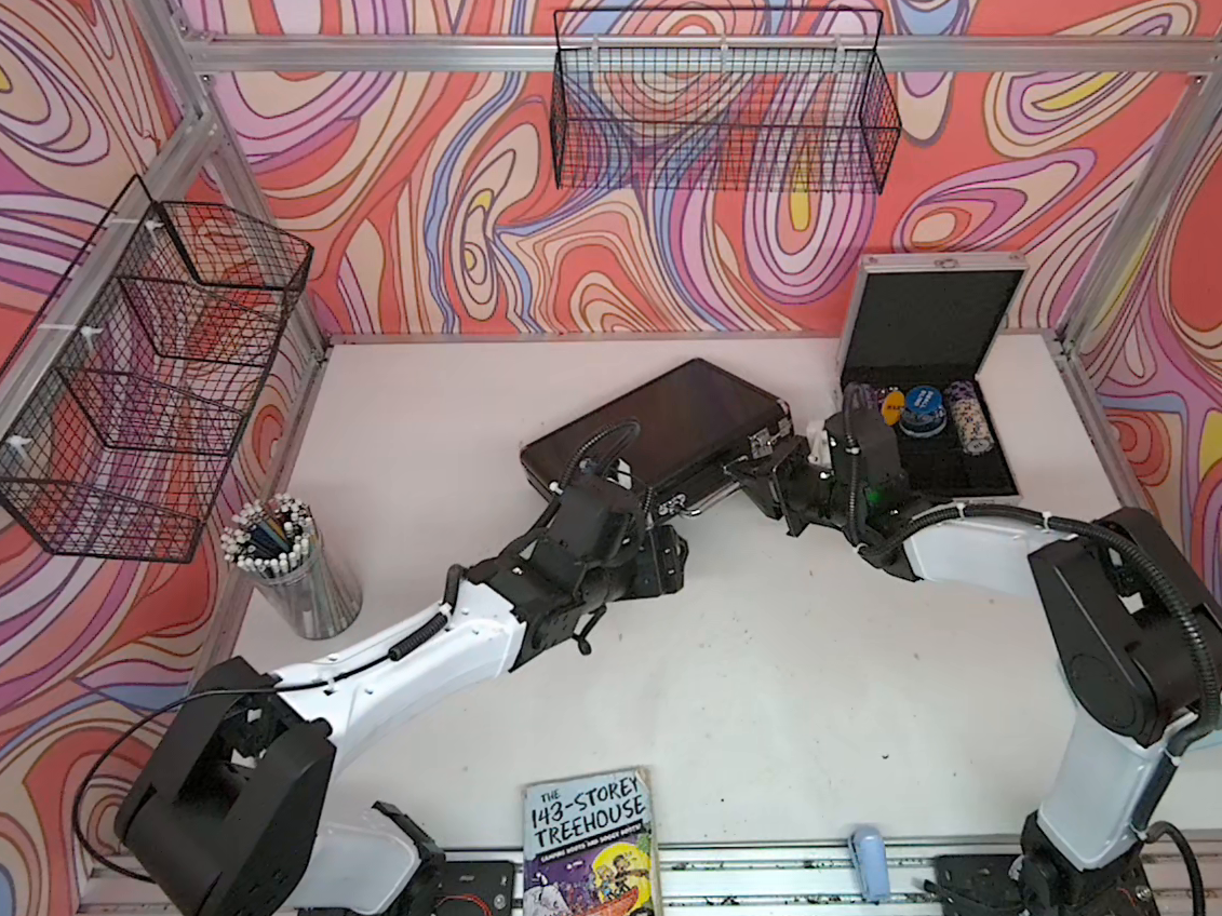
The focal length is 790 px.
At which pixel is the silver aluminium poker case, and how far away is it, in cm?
(925, 329), 105.4 cm
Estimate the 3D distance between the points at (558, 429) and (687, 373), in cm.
26.6
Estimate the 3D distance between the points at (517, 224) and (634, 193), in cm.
17.1
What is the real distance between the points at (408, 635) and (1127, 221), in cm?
107.2
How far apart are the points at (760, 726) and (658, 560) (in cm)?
24.7
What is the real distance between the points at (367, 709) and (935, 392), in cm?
86.9
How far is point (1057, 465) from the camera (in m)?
1.083
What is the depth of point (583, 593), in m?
0.678
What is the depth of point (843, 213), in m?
1.109
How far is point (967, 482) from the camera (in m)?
1.019
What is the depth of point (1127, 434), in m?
1.138
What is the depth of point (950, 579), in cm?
67.7
